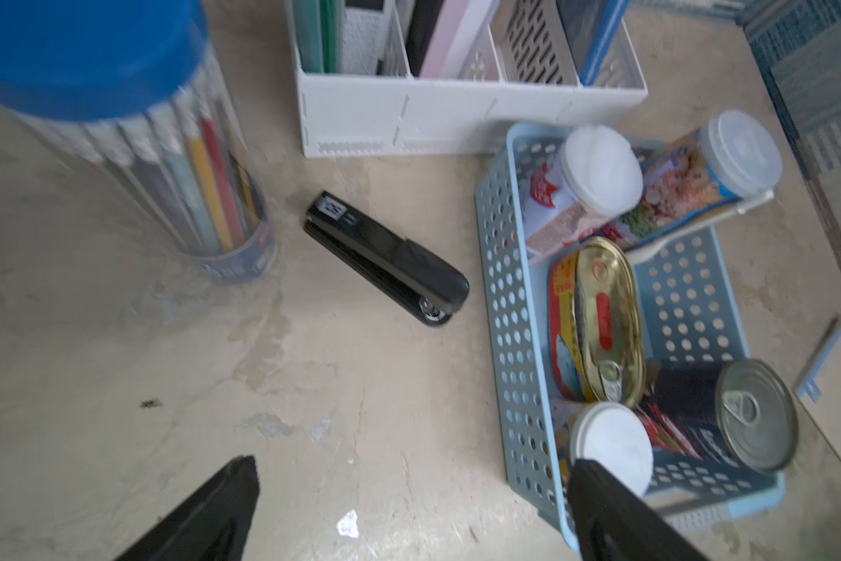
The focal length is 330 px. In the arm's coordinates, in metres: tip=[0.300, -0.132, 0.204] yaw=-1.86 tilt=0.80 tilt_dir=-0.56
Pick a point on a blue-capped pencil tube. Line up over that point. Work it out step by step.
Blue-capped pencil tube: at (127, 155)
Where the gripper would land: (357, 424)
Error right in the image ≈ -0.096 m
Error up in the image ≈ 0.091 m
Image right, in the arm's axes = (cos(yaw), sin(yaw)) = (cos(-1.86), sin(-1.86)) = (-0.285, -0.958)
Image up, in the arm's axes = (-sin(yaw), cos(yaw)) = (0.958, -0.285)
Move = error right × image right + error up × image up = -0.096 × (-0.285, -0.958) + 0.091 × (0.958, -0.285) = (0.115, 0.066) m
Goal = tip + move = (0.300, -0.132) + (0.115, 0.066) = (0.415, -0.066) m
Length of the move = √(0.115² + 0.066²) = 0.133 m
Already lined up (within 0.02 m)? 0.133 ≥ 0.02, so no
